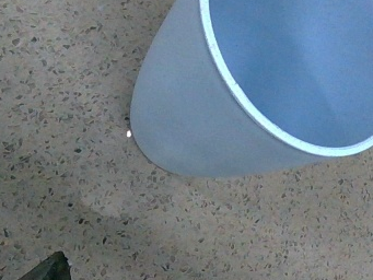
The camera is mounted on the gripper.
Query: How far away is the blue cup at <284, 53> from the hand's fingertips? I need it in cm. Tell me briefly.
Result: Looks like 11.6 cm.
